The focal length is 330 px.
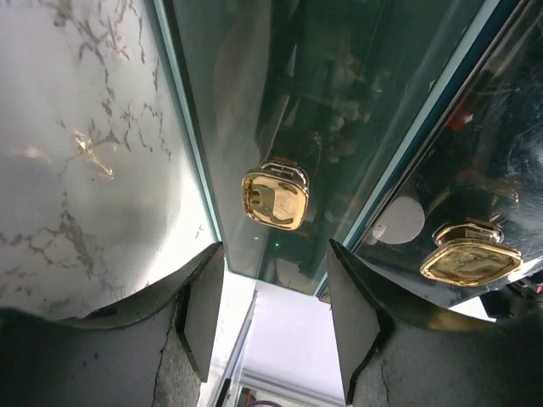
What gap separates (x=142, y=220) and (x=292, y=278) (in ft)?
0.503

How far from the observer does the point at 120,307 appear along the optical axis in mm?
76

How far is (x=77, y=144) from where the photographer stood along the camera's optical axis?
0.080m

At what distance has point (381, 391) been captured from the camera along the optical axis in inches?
2.77

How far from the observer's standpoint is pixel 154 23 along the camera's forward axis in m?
0.097

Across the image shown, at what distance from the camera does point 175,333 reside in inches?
3.01

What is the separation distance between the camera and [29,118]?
0.065 metres

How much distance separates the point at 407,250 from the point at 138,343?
0.135 meters

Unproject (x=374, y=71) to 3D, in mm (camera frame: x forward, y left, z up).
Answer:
(87, -26, 35)

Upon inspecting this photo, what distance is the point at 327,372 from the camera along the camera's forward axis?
32.48 inches

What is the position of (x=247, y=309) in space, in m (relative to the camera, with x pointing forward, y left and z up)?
(0.633, 0.055, -0.200)

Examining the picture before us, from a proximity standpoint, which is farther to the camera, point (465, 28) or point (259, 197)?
point (259, 197)

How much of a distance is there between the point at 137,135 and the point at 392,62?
78mm

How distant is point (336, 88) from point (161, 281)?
0.248ft

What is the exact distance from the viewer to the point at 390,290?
0.088m

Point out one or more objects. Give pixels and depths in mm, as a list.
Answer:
- gold drawer handle (273, 196): 132 mm

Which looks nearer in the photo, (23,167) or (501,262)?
(23,167)

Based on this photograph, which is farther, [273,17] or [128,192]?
[128,192]
